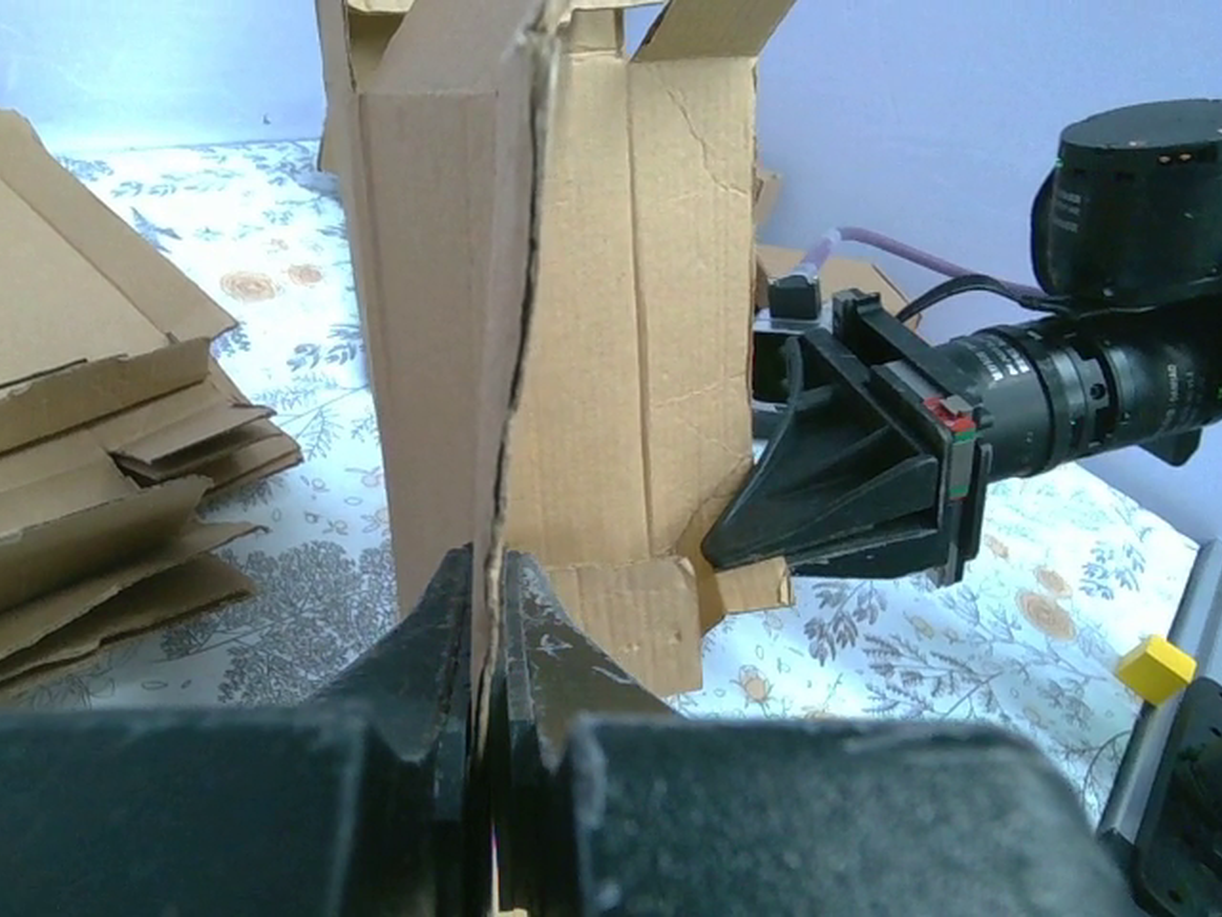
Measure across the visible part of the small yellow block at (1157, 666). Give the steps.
True size ≈ 3.5 cm
Edges: (1134, 691), (1177, 647)
Size in the image = √((1177 - 1134)² + (691 - 647)²) = 62 px
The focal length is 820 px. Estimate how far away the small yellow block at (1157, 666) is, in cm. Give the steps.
Depth = focal length × true size / size in the image = 820 × 3.5 / 62 = 46.3 cm
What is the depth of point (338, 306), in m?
0.520
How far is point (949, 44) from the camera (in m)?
0.654
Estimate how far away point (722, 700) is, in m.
0.378
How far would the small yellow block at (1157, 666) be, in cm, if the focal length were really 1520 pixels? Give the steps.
Depth = focal length × true size / size in the image = 1520 × 3.5 / 62 = 85.8 cm
